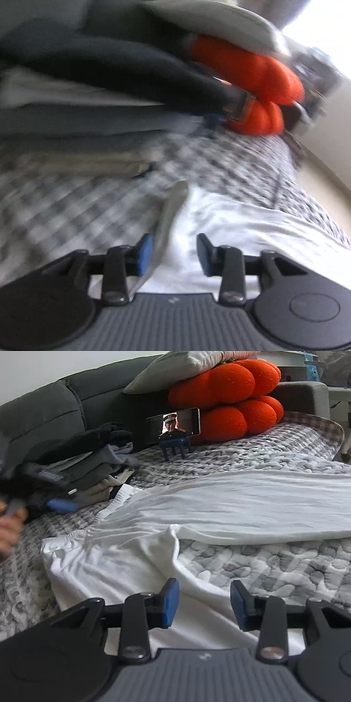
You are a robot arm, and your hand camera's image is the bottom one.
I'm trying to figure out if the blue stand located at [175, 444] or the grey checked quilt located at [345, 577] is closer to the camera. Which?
The grey checked quilt
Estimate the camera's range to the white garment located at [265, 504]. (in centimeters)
27.2 centimeters
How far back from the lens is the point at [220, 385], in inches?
21.7 inches
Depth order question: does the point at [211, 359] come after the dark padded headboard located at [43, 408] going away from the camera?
No
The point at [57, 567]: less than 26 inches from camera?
Yes
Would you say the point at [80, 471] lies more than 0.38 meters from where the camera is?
Yes
